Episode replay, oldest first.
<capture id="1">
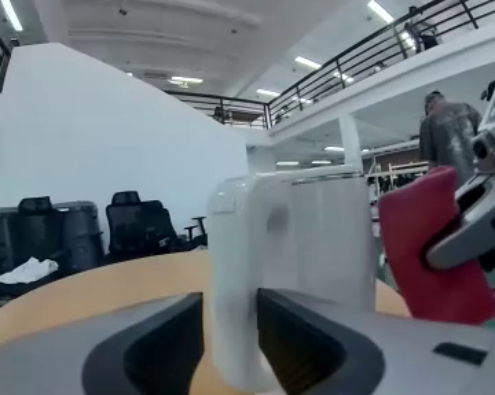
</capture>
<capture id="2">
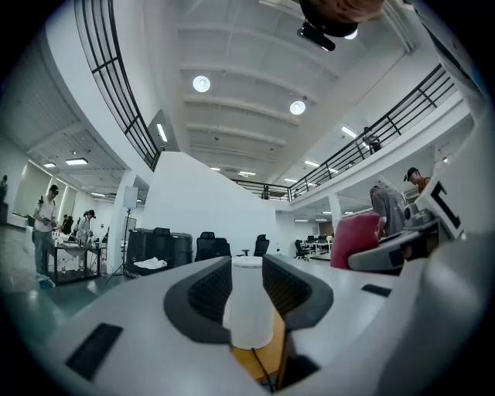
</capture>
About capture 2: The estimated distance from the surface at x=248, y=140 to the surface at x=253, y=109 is 201 cm.
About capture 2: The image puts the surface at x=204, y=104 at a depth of 422 cm.
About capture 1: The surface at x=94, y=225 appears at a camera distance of 194 cm.
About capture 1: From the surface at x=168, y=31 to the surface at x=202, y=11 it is 127 cm.
